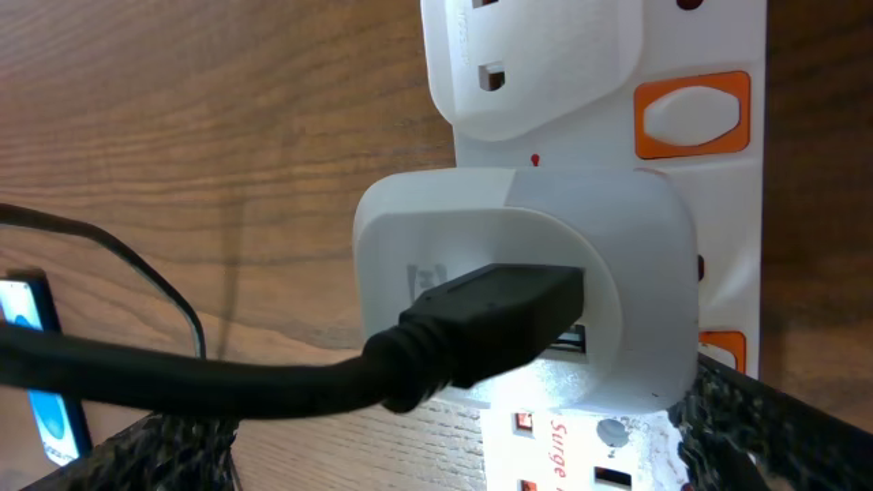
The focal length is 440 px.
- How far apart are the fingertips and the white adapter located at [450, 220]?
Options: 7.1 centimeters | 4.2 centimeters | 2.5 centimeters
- 4.2 centimeters
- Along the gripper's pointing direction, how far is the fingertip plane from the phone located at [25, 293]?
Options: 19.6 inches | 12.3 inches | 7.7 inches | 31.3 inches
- 7.7 inches
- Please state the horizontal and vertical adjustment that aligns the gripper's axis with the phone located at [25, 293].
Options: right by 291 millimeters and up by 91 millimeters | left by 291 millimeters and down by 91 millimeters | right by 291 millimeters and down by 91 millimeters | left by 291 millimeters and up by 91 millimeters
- left by 291 millimeters and down by 91 millimeters
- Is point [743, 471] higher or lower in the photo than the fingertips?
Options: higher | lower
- lower
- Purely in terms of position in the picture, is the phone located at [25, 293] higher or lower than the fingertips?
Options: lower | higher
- higher
